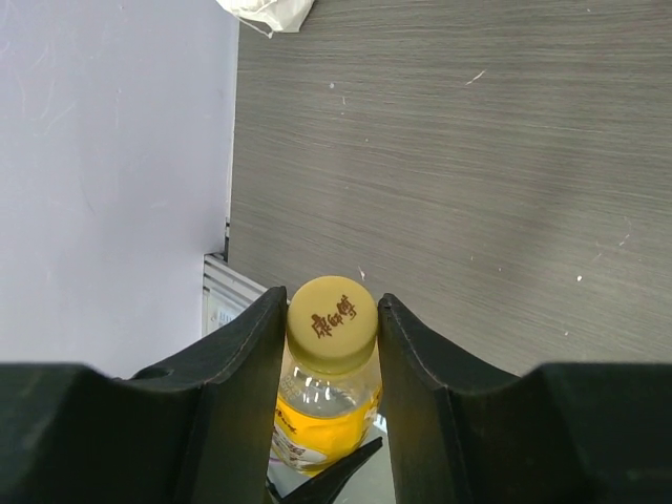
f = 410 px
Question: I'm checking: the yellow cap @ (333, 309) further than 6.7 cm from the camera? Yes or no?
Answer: Yes

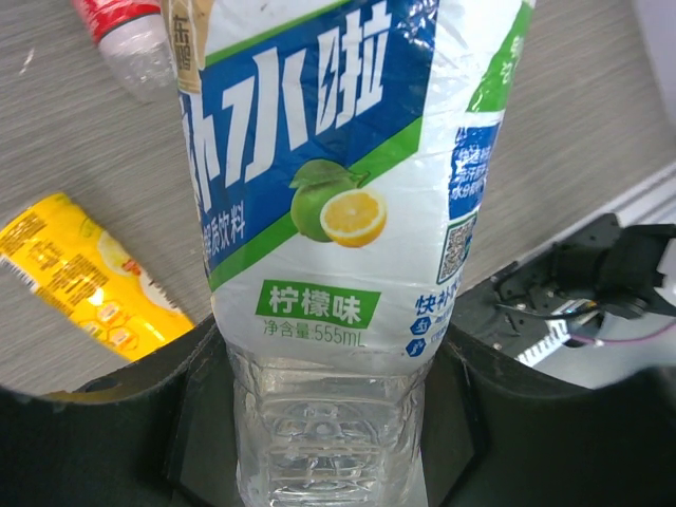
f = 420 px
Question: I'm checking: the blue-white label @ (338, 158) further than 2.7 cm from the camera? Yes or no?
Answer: Yes

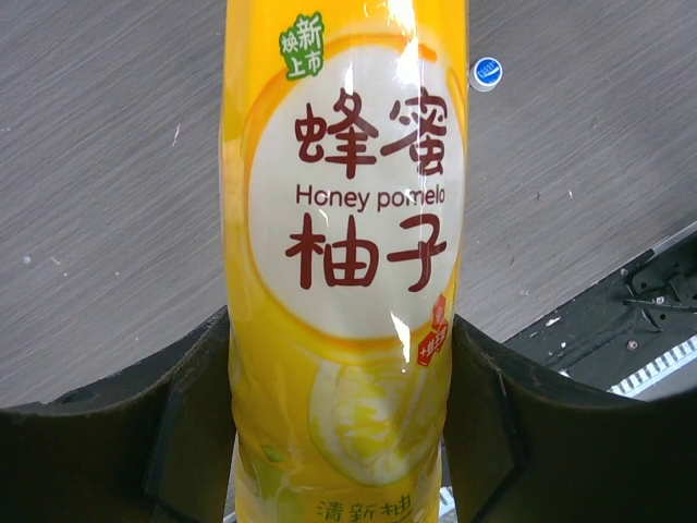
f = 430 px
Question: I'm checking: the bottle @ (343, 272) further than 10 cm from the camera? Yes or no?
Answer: No

